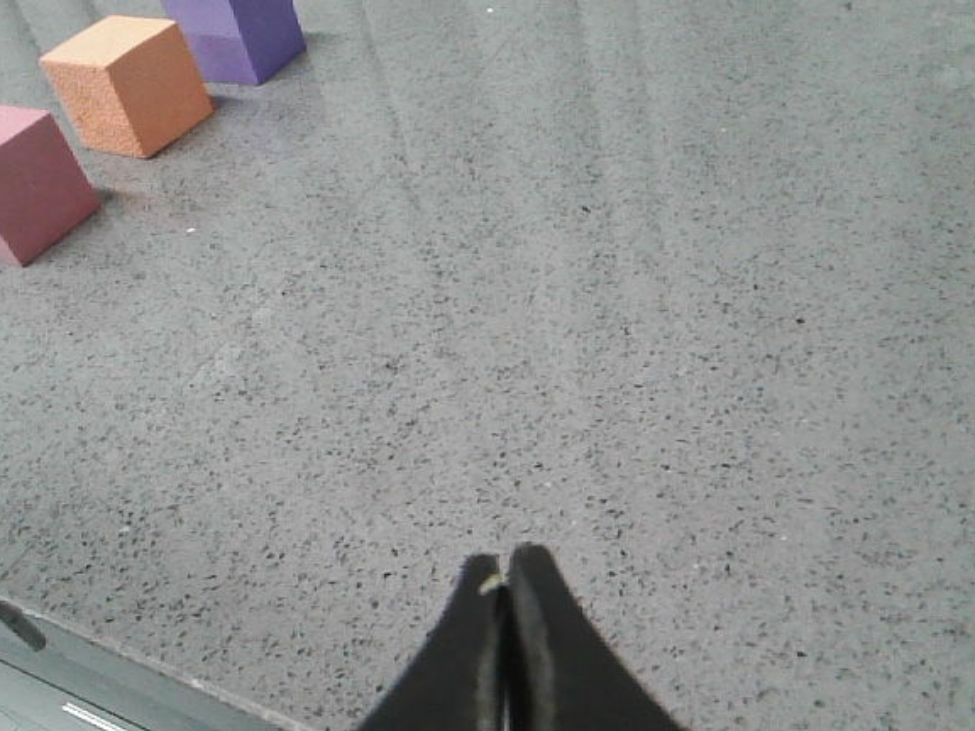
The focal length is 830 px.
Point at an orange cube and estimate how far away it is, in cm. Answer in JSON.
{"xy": [127, 83], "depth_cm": 48.7}
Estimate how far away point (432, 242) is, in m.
0.413
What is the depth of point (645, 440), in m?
0.305
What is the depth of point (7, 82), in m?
0.637
